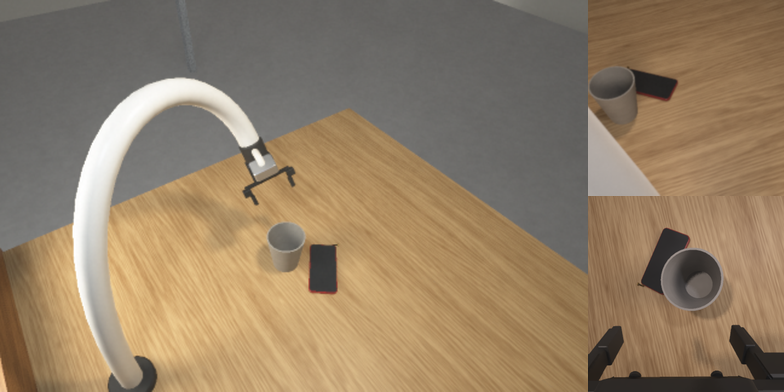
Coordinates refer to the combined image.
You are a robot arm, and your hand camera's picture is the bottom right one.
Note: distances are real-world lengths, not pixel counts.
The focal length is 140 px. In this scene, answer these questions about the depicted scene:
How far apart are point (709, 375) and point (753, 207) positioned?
350 millimetres

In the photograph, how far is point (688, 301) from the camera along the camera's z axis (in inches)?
9.78

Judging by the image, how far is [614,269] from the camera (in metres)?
0.35

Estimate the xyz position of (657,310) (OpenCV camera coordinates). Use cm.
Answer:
(-6.8, 4.0, 31.9)

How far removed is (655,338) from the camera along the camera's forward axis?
31.9 centimetres

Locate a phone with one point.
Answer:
(660, 256)

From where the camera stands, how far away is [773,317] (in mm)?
270

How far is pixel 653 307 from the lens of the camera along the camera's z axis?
0.32 meters

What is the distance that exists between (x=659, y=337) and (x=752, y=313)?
0.20 m

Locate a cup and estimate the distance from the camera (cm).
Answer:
(692, 279), 29.9 cm

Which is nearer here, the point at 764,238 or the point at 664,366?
the point at 764,238

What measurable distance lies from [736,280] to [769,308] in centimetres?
7.9

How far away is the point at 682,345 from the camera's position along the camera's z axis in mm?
306

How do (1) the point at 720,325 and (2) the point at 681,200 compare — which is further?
(2) the point at 681,200

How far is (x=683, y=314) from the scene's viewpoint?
306mm

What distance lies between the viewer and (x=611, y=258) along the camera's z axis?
0.35m

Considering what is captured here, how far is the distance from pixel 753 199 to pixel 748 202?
10 millimetres

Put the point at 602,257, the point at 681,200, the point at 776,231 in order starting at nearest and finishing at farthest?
the point at 776,231 < the point at 681,200 < the point at 602,257

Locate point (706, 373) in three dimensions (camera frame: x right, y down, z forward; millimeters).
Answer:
(43, 170, 294)
